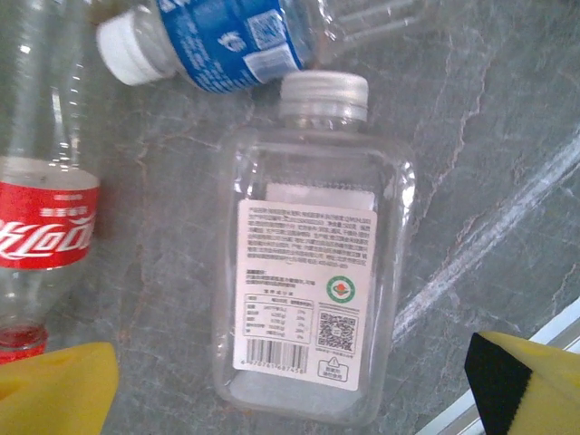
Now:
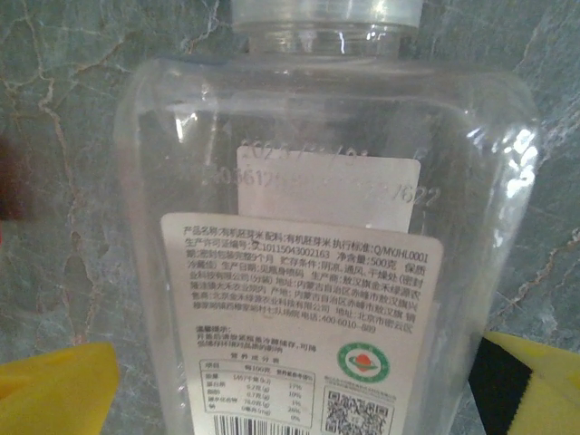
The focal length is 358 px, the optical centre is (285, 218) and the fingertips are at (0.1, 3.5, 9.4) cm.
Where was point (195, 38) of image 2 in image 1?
[239, 124]
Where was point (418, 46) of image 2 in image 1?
[364, 129]
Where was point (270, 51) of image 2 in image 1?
[296, 126]
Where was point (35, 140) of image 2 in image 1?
[127, 181]
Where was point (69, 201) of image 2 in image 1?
[140, 222]
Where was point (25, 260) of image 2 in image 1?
[96, 268]
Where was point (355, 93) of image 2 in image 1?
[337, 146]
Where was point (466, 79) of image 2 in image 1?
[387, 142]
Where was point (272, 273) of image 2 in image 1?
[293, 235]
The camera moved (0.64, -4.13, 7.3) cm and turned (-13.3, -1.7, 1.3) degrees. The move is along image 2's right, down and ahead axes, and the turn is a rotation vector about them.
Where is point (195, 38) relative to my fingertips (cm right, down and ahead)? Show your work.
In image 1: (239, 124)
Lens distortion: small
Corrected for the turn = (239, 124) rotated by (13.3, 1.7, -1.3) degrees = (243, 29)
Shift in x = 243 - 195 = 48 px
Pixels from centre = 243 - 285 = -42 px
Depth = (focal length × move right - pixels from centre × move ahead) / shift = (358 × 0.64 - (-42) × 7.3) / 48 = (229.12 - (-306.6)) / 48 = 535.72 / 48 = 11.2 cm
Right of the camera = (x - centre x) × depth / focal length = (195 - 285) × 11.2 / 358 = -2.8 cm
Down from the camera = (y - centre y) × depth / focal length = (38 - 218) × 11.2 / 358 = -5.6 cm
Offset = (right, down, depth) - fingertips = (-2.8, -5.6, 11.2) - (0.1, 3.5, 9.4) = (-2.9, -9.1, 1.8) cm
Between the fingers? no
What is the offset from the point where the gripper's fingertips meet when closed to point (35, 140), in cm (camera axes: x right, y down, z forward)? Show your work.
In image 1: (127, 181)
Lens distortion: small
Corrected for the turn = (127, 181) rotated by (13.3, 1.7, -1.3) degrees = (130, 98)
Shift in x = 130 - 35 = 95 px
Pixels from centre = 130 - 285 = -155 px
Depth = (focal length × move right - pixels from centre × move ahead) / shift = (358 × 0.64 - (-155) × 7.3) / 95 = (229.12 - (-1131.5)) / 95 = 1360.62 / 95 = 14.3 cm
Right of the camera = (x - centre x) × depth / focal length = (35 - 285) × 14.3 / 358 = -10.0 cm
Down from the camera = (y - centre y) × depth / focal length = (140 - 218) × 14.3 / 358 = -3.1 cm
Offset = (right, down, depth) - fingertips = (-10.0, -3.1, 14.3) - (0.1, 3.5, 9.4) = (-10.1, -6.6, 4.9) cm
Between the fingers? no
